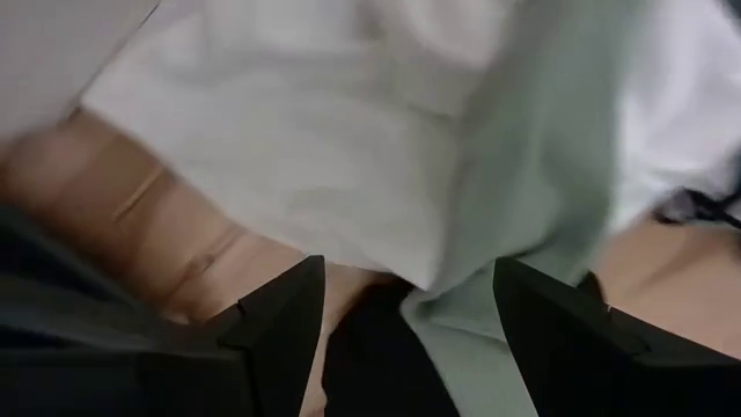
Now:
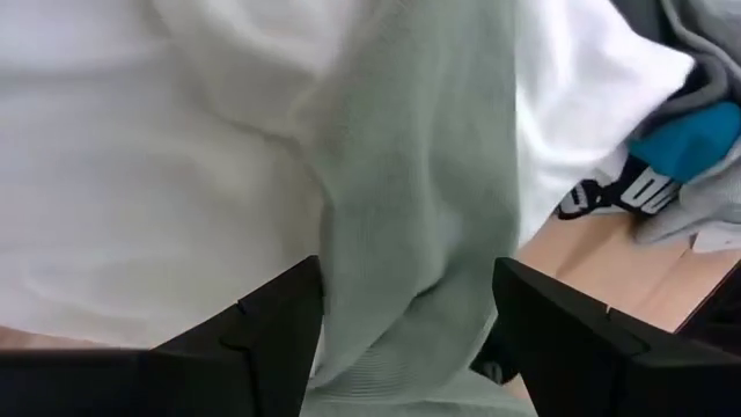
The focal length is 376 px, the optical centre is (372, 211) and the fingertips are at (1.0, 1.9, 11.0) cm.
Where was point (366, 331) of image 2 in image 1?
[470, 263]
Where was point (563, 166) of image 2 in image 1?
[664, 170]
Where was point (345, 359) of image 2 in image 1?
[451, 282]
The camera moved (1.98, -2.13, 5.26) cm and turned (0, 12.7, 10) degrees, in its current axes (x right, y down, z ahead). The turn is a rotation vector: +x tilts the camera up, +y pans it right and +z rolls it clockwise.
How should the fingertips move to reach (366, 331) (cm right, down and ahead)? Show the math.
Same point in image 1: (470, 263)
Lens distortion: small
Corrected for the turn = (470, 263) rotated by (0, -12.7, -10) degrees = (392, 251)
Parallax in y = 251 - 331 = -80 px
Pixels from centre = 251 - 211 = 40 px
Depth = (focal length * move down - pixels from centre * move ahead) / parallax = (376 * (-2.13) - 40 * 5.26) / (-80) = (-800.88 - 210.4) / (-80) = -1011.28 / (-80) = 12.6 cm
Right of the camera = (x - centre x) * depth / focal length = (366 - 372) * 12.6 / 376 = -0.2 cm
Down from the camera = (y - centre y) * depth / focal length = (331 - 211) * 12.6 / 376 = 4.0 cm
Offset = (right, down, depth) - fingertips = (-0.2, 4.0, 12.6) - (1.0, 1.9, 11.0) = (-1.2, 2.1, 1.6) cm
Between the fingers? no
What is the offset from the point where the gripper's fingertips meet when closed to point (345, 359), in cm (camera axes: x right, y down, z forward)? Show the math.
Same point in image 1: (451, 282)
Lens distortion: small
Corrected for the turn = (451, 282) rotated by (0, -12.7, -10) degrees = (378, 273)
Parallax in y = 273 - 359 = -86 px
Pixels from centre = 273 - 211 = 62 px
Depth = (focal length * move down - pixels from centre * move ahead) / parallax = (376 * (-2.13) - 62 * 5.26) / (-86) = (-800.88 - 326.12) / (-86) = -1127 / (-86) = 13.1 cm
Right of the camera = (x - centre x) * depth / focal length = (345 - 372) * 13.1 / 376 = -0.9 cm
Down from the camera = (y - centre y) * depth / focal length = (359 - 211) * 13.1 / 376 = 5.2 cm
Offset = (right, down, depth) - fingertips = (-0.9, 5.2, 13.1) - (1.0, 1.9, 11.0) = (-1.9, 3.3, 2.1) cm
Between the fingers? no
